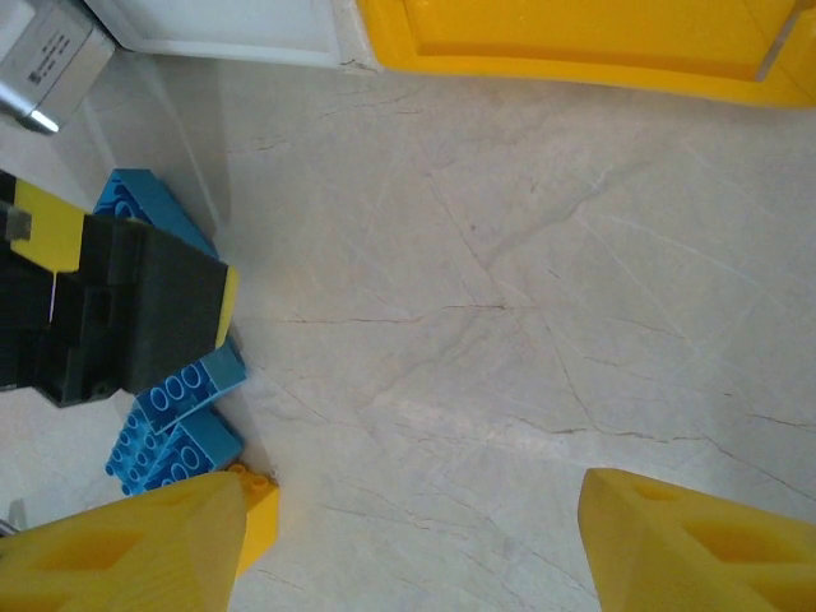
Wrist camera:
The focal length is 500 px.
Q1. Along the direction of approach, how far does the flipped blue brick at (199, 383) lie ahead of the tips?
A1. 136 mm.

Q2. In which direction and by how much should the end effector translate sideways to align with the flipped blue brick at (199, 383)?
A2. Left 102 mm.

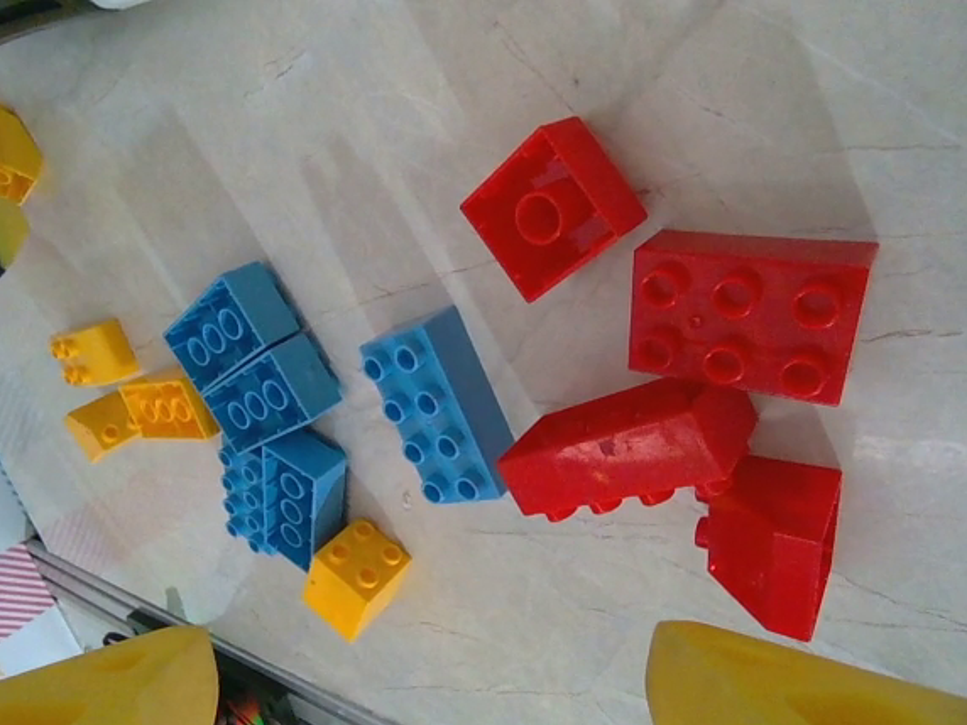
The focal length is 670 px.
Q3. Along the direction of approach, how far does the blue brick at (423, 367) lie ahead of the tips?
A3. 129 mm.

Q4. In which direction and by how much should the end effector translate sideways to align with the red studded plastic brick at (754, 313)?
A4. Right 72 mm.

